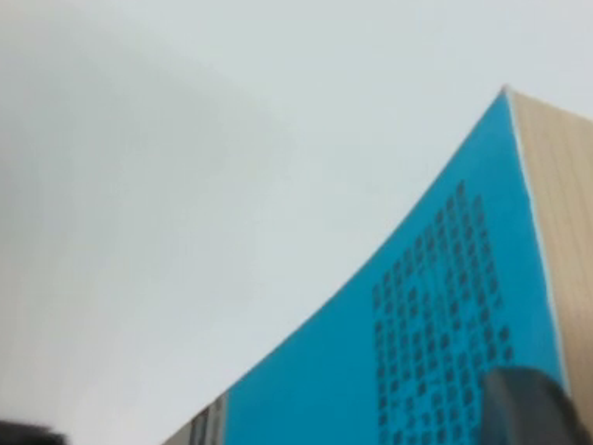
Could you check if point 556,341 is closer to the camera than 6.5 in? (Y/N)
Y
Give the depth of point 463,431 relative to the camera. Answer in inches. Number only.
5.1
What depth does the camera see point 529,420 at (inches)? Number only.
3.8
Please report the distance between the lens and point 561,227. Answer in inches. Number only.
5.0
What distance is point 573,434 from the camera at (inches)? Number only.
3.6
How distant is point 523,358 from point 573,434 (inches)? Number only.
1.1
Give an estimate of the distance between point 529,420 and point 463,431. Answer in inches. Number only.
1.4
